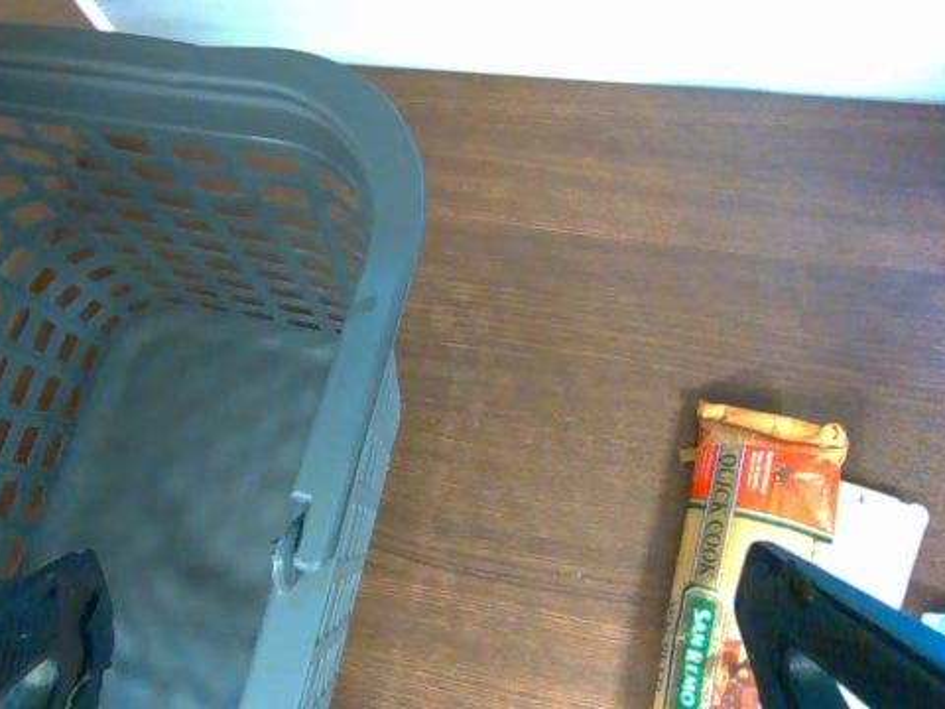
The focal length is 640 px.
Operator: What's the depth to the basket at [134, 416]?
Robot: 18.7 inches.
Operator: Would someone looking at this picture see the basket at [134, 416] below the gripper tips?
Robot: No.
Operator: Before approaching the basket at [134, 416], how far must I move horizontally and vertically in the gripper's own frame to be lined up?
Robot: 8.6 inches left and 7.0 inches down.
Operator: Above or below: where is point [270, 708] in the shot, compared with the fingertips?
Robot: Below.
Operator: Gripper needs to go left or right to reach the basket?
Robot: Left.
